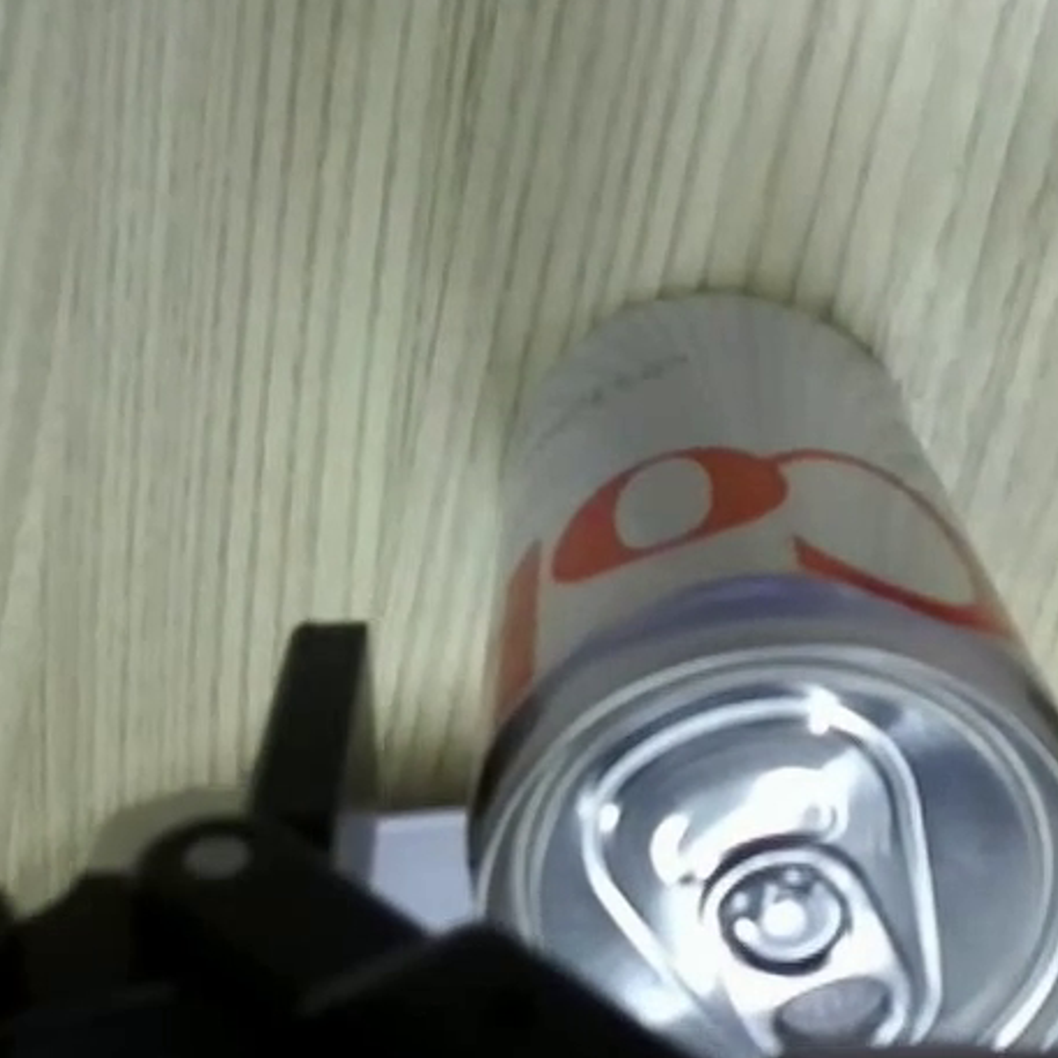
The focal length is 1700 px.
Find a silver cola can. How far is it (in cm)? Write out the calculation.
Pixel: (779, 836)
Edge pixels: (493, 703), (1026, 657)
Apparent size = √((1026 - 493)² + (703 - 657)²) = 535 px
Actual size ≈ 4.8 cm
Distance = focal length × actual size / apparent size = 1700 × 4.8 / 535 = 15.3 cm
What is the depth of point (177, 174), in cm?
23.7
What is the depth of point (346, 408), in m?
0.249
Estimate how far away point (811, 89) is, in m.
0.229
